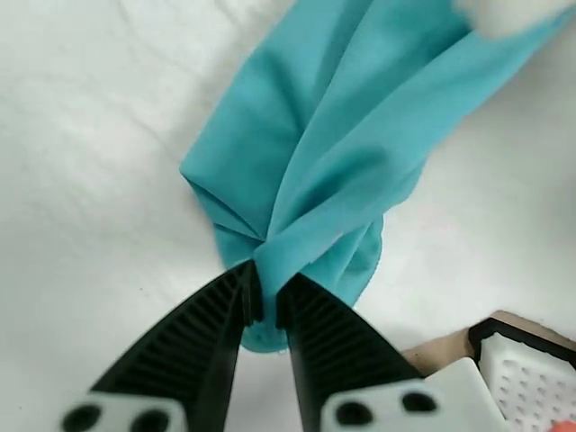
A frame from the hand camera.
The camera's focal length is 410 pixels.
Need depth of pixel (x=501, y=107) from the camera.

6.9 in

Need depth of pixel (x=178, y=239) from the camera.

8.1 in

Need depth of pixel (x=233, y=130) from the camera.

6.9 in

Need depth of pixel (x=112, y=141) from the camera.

7.4 in

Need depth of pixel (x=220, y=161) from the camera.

7.0 in

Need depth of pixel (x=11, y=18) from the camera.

6.7 in

